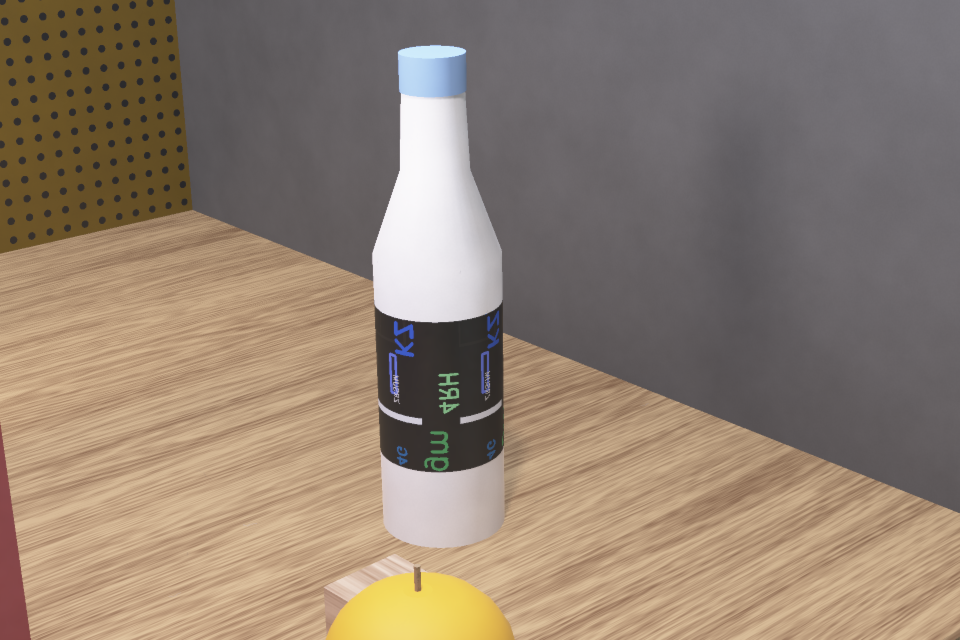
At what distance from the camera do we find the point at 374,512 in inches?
29.33

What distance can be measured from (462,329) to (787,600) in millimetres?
188

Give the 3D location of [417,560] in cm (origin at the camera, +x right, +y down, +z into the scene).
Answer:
(-2.9, 11.3, 70.0)

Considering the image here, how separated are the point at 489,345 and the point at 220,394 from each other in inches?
10.12

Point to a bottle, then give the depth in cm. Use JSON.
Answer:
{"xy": [438, 322], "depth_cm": 67.0}

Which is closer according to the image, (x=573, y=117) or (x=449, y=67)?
(x=449, y=67)

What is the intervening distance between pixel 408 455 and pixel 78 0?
59.8 cm

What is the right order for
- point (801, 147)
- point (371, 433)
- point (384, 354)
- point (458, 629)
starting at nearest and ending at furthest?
point (458, 629) < point (384, 354) < point (801, 147) < point (371, 433)

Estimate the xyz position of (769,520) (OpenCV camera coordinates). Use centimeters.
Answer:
(14.2, 9.8, 73.2)

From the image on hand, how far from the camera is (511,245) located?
37.24 inches

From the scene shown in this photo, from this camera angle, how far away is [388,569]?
64.4 centimetres

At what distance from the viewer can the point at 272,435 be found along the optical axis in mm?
831

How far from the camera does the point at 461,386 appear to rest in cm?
68.3

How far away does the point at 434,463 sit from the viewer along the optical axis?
27.37 inches

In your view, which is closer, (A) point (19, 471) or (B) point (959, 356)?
(B) point (959, 356)

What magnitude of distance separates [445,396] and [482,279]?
0.057 m

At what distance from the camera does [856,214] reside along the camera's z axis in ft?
2.423

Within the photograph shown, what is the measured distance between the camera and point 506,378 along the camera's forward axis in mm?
903
